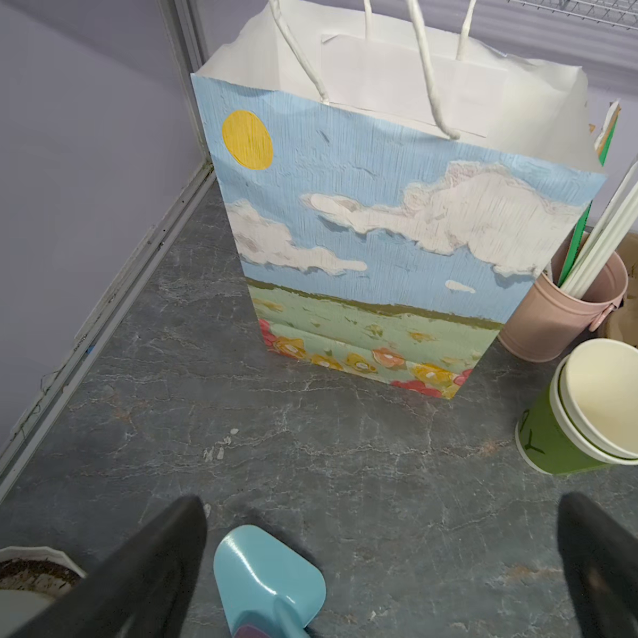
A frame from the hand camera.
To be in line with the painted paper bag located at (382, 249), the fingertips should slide 0.9 cm to the right.
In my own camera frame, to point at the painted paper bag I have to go up.
